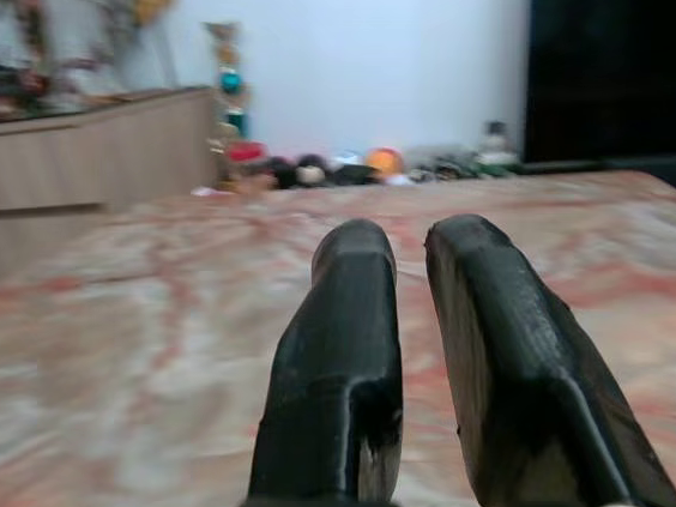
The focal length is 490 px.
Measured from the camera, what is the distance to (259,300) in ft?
1.660

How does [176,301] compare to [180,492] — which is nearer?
[180,492]

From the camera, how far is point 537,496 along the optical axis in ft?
0.238

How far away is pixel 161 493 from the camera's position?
0.288 metres

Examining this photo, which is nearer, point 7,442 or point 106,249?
point 7,442

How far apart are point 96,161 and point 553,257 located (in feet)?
2.751

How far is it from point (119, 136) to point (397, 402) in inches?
42.57

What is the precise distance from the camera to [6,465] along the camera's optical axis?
32.3 centimetres

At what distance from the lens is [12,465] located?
323 mm

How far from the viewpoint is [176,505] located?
27.9 cm

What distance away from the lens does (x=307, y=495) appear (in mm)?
61

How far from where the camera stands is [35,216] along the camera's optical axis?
3.292 feet

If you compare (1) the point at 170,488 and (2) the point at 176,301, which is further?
(2) the point at 176,301

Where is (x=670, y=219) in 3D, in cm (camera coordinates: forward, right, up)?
(59.1, 41.3, 4.1)

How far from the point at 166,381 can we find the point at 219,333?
0.072 metres

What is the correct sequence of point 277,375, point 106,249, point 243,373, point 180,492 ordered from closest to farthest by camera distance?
1. point 277,375
2. point 180,492
3. point 243,373
4. point 106,249

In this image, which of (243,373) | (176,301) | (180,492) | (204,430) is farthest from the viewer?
(176,301)

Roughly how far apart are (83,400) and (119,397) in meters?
0.029

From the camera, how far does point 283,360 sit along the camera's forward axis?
74 mm

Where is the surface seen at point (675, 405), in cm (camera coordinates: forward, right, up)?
(30.5, 21.5, -9.7)

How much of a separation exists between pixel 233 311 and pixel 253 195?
455 mm

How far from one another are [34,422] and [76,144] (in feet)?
2.269

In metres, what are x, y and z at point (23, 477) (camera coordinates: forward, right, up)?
(0.312, -0.200, -0.142)
